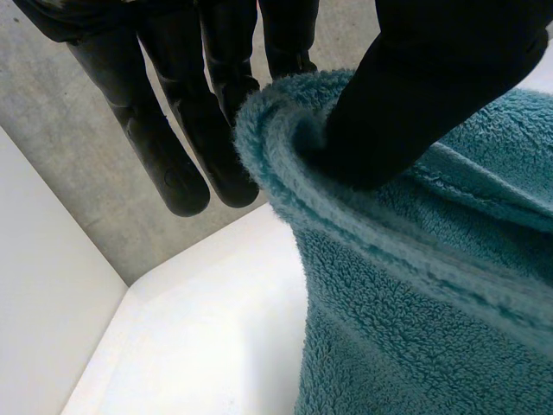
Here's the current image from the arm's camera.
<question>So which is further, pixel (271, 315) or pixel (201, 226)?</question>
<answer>pixel (201, 226)</answer>
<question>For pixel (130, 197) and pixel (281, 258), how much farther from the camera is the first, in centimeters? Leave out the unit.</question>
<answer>19.8</answer>
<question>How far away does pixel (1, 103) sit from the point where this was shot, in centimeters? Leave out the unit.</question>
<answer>56.3</answer>
